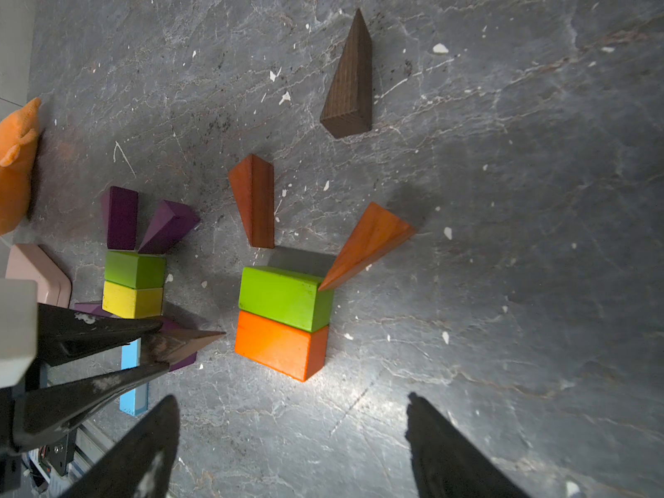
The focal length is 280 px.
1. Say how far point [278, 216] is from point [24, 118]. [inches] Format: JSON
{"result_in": 18.8}
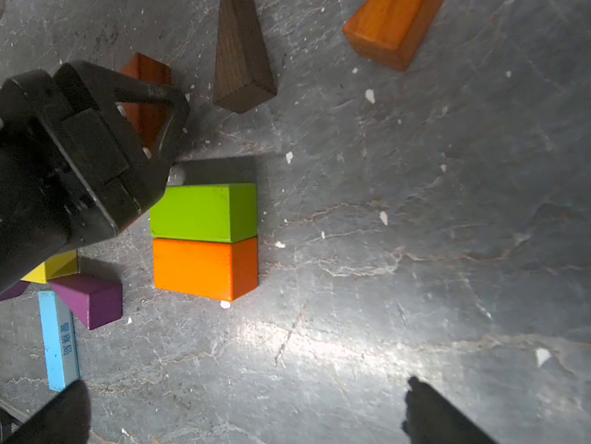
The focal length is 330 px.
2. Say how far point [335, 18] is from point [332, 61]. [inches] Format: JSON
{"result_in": 0.8}
